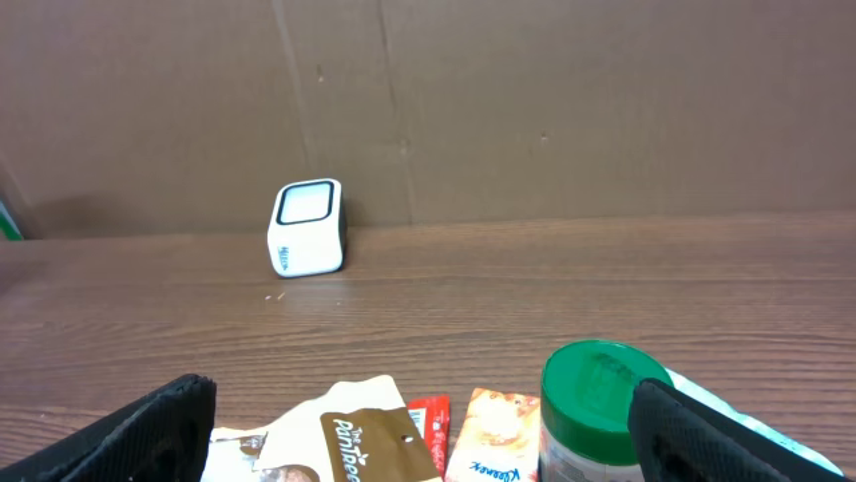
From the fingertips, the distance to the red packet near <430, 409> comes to ten inches.
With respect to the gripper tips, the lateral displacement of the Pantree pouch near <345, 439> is two inches to the left.
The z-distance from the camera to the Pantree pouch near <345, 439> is eleven inches.
